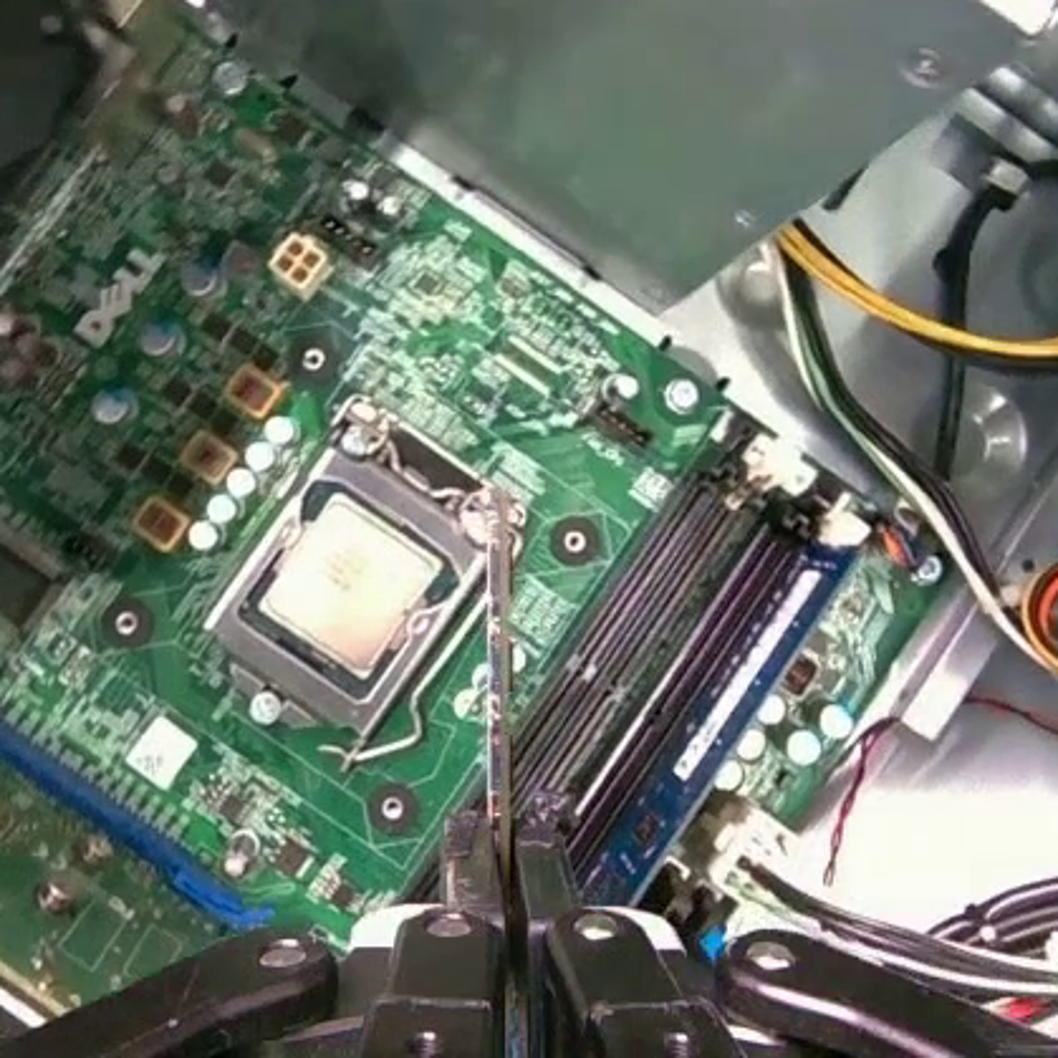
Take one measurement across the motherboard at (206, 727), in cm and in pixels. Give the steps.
Physical size ≈ 18.1 cm
Endpoints: (22, 994), (531, 259)
Size in pixels = sqrt((531 - 22)^2 + (994 - 259)^2) = 894 px
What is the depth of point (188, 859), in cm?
22.4
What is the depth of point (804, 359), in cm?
23.5
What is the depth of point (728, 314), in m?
0.25
